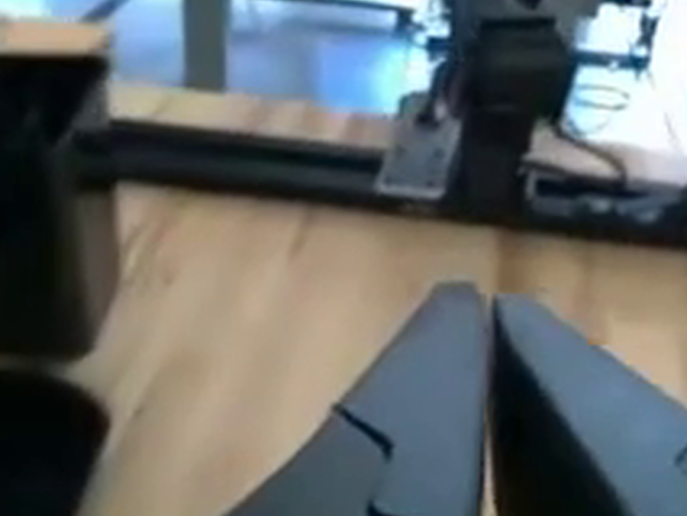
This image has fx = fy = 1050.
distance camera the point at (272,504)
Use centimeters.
6.4 cm
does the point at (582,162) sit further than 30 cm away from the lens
yes
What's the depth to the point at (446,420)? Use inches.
3.0 in
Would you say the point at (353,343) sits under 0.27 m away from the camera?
no
